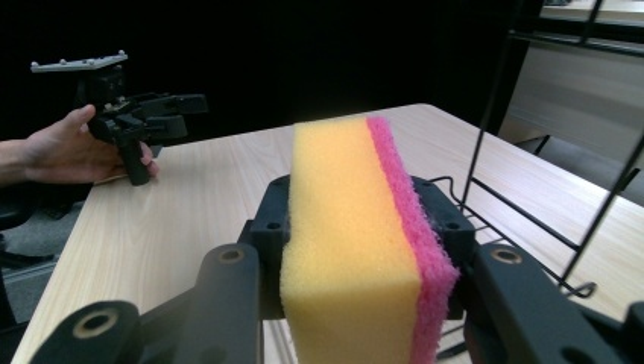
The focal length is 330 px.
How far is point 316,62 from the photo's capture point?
85.2cm

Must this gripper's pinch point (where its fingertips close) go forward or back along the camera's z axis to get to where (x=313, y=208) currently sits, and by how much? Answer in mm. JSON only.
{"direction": "back", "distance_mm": 44}

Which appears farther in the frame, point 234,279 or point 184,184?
point 184,184

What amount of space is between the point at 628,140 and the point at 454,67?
0.646 meters

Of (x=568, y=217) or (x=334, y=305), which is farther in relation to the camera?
(x=568, y=217)

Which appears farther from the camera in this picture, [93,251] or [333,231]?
[93,251]

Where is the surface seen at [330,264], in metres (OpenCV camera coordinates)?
(0.002, 0.014, 0.058)

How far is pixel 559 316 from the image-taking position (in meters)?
0.053

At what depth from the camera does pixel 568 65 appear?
1.181 metres

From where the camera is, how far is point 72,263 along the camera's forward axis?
322 millimetres

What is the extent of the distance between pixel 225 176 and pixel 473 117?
1.009 metres

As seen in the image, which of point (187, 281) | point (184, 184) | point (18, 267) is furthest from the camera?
point (18, 267)

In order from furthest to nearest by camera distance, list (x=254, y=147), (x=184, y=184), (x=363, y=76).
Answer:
(x=363, y=76)
(x=254, y=147)
(x=184, y=184)

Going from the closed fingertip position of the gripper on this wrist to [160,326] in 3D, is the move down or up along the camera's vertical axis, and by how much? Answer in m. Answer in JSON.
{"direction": "down", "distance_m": 0.020}

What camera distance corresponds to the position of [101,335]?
5.2cm

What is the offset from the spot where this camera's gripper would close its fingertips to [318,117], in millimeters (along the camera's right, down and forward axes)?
(-16, -192, 817)

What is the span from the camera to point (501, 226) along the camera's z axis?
1.107 ft

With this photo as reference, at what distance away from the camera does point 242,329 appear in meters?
0.051

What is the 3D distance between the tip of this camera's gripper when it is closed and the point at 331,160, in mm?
37

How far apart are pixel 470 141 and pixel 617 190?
0.323 meters

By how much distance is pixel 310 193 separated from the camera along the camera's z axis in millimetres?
71

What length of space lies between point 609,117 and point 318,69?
103.5cm

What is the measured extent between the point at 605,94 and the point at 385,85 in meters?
0.798

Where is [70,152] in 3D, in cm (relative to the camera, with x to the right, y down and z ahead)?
(-30.6, -3.7, 39.9)

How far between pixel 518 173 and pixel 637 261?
0.155 m

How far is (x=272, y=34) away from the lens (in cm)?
78.0

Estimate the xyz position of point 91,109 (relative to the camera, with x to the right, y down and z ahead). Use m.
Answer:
(-0.253, -0.081, 0.362)
